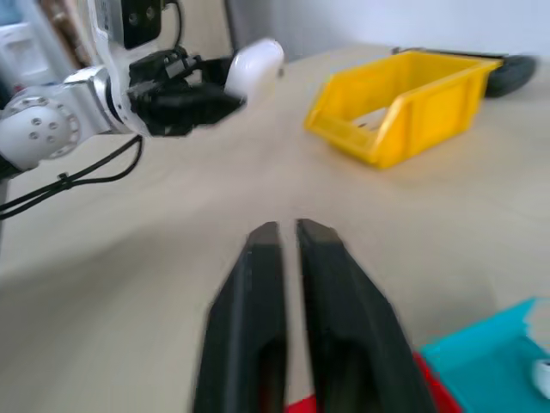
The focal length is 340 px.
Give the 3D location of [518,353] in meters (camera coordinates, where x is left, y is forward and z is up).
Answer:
(-0.135, 0.182, -0.081)

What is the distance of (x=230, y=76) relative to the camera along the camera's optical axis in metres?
0.251

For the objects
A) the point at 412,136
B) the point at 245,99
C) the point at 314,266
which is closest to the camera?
the point at 314,266

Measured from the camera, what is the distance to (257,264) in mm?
70

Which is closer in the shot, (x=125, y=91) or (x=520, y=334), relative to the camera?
(x=520, y=334)

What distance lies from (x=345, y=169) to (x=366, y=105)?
0.114 meters

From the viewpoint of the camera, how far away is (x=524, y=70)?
45.8 cm

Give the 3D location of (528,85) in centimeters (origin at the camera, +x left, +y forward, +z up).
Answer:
(-36.6, 47.4, 16.8)

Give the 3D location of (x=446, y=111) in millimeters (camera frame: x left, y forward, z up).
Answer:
(-191, 364, 101)

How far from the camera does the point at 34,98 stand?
0.274m

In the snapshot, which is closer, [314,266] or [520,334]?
[314,266]

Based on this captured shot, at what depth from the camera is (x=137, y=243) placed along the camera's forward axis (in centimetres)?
32.6

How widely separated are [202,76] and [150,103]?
5.2 centimetres

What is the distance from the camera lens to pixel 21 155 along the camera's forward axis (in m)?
0.274

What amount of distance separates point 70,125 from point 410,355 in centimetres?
31.5

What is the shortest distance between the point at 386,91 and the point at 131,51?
312 mm

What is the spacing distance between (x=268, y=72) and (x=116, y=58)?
11.9 cm

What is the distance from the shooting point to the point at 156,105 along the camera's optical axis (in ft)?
0.860

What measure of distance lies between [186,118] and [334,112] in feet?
0.720

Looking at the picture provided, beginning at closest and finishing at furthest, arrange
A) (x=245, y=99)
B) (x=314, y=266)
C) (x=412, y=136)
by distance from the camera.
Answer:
(x=314, y=266)
(x=245, y=99)
(x=412, y=136)

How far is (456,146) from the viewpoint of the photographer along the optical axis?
1.224 feet

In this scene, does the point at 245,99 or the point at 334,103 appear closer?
the point at 245,99

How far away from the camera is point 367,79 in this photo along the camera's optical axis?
0.418 metres
